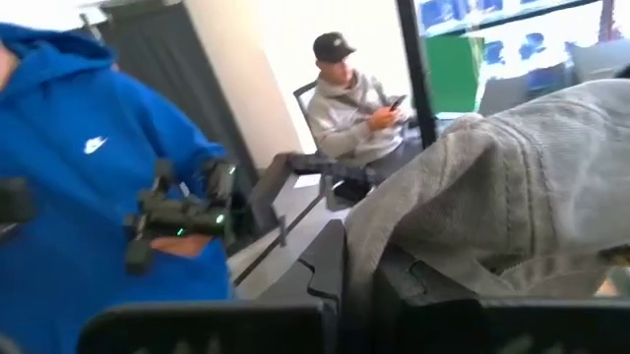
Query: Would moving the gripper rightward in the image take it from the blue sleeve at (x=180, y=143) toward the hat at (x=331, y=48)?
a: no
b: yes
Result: b
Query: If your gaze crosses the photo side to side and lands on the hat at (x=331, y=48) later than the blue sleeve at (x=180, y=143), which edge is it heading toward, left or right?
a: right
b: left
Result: a
